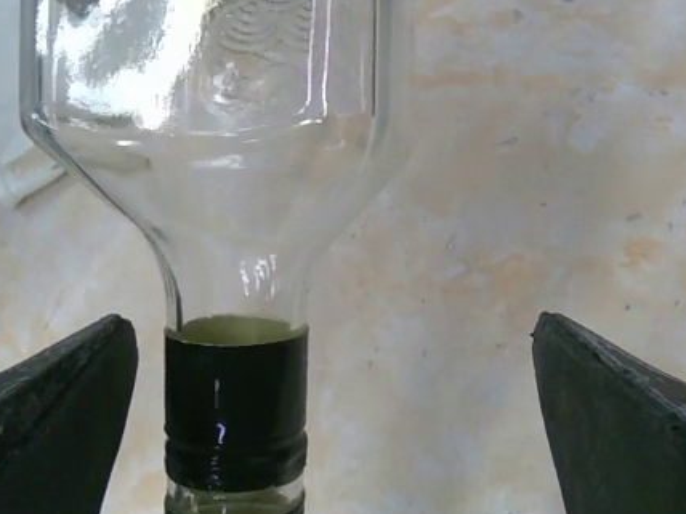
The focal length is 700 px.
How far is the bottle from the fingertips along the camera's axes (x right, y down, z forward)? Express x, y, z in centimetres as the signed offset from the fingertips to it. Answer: (-1.7, -5.6, -4.0)
